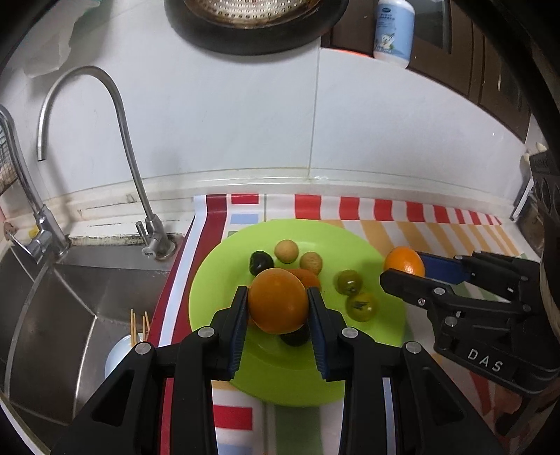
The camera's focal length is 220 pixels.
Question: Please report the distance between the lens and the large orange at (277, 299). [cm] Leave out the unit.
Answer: 10

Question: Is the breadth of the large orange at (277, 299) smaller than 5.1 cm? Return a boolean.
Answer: true

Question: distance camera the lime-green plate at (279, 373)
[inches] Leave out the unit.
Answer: 6

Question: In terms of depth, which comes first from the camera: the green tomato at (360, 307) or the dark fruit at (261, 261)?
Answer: green tomato

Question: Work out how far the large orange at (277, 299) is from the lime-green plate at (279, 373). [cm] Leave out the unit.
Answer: 10

